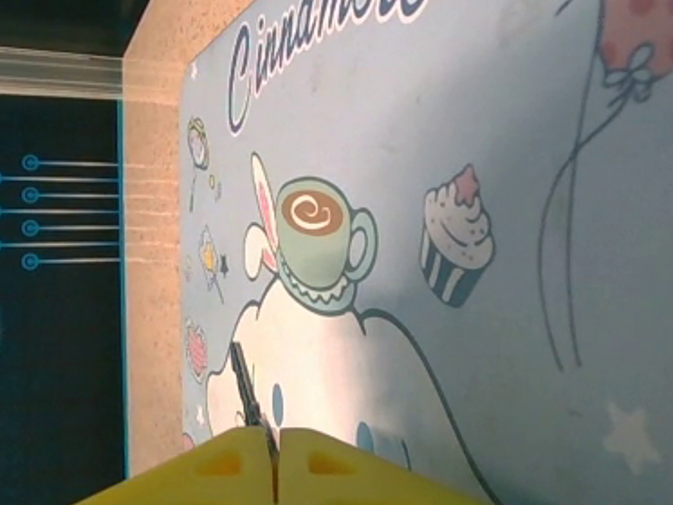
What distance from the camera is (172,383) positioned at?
20.74 inches

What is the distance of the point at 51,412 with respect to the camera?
2.420 ft

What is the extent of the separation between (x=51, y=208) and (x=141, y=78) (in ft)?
0.704

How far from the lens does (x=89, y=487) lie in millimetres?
747

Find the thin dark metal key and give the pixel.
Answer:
(251, 399)

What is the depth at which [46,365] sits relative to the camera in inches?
29.10

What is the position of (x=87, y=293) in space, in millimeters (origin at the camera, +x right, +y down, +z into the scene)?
(-277, 45, 766)

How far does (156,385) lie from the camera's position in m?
0.580

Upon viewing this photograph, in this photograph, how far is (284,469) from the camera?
0.080m

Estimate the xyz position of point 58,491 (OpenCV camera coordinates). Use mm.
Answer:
(-292, 251, 732)

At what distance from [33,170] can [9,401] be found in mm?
249

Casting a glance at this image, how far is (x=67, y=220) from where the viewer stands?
2.507 ft

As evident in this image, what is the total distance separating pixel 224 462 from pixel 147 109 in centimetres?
57.0

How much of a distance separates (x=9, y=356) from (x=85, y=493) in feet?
0.546

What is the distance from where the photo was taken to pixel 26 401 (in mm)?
727
